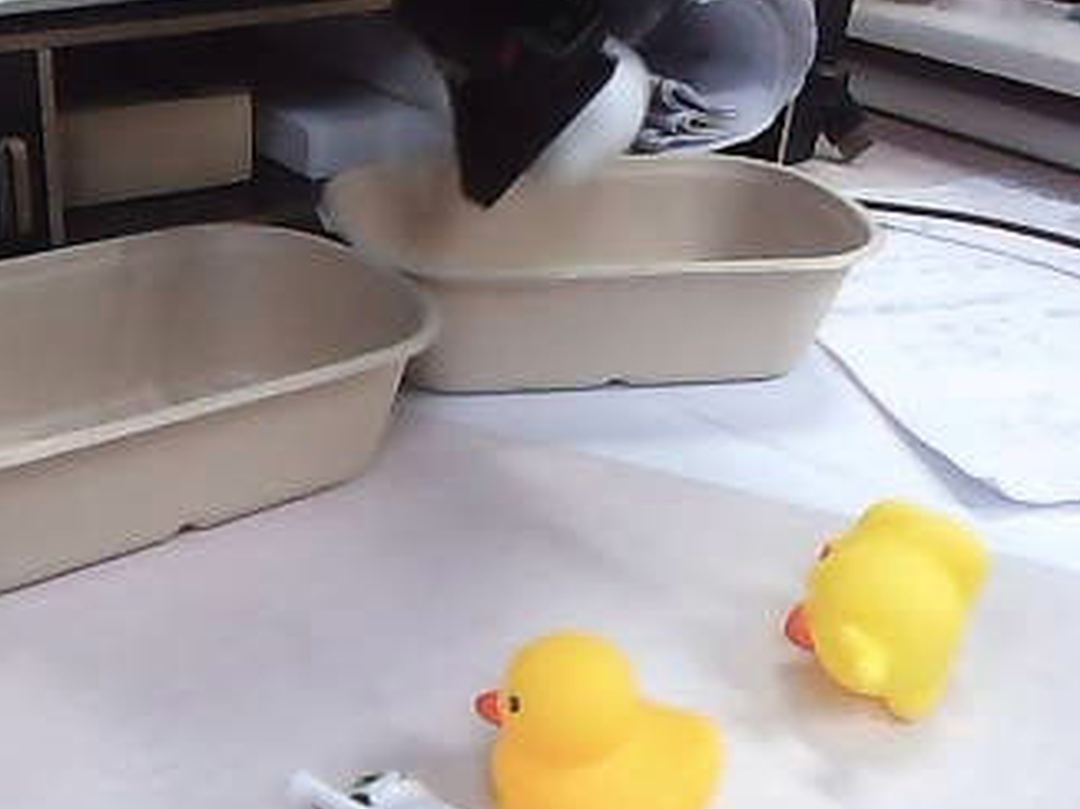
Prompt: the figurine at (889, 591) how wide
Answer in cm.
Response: Around 3.5 centimetres

